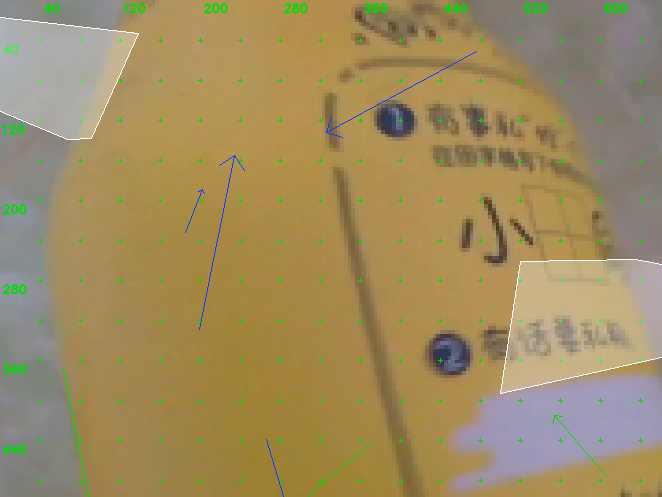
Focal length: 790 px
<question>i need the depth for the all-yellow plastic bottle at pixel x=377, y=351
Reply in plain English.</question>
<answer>The image puts the all-yellow plastic bottle at pixel x=377, y=351 at a depth of 6.9 cm.</answer>
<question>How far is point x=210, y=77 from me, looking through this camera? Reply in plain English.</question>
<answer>From where the picture was taken, point x=210, y=77 is about 8.4 cm away.</answer>
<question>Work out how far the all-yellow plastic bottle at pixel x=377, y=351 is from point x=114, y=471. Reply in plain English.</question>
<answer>distance from the all-yellow plastic bottle at pixel x=377, y=351 to point x=114, y=471 is roughly 2.9 cm</answer>
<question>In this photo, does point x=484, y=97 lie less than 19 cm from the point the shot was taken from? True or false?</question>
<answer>true</answer>
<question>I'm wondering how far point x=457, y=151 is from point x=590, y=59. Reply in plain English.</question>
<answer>distance from point x=590, y=59 to point x=457, y=151 is roughly 6.2 cm</answer>
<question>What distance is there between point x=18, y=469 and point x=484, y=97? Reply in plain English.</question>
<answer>Taking depth into account, point x=18, y=469 and point x=484, y=97 are 12.4 cm apart.</answer>
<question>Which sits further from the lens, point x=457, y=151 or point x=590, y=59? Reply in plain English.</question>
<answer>Of point x=590, y=59 and point x=457, y=151, the camera is farther from point x=590, y=59.</answer>
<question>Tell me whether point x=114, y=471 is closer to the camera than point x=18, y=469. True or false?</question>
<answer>true</answer>
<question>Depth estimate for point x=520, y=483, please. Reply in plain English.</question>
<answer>The estimated depth of point x=520, y=483 from the camera is 6.6 cm.</answer>
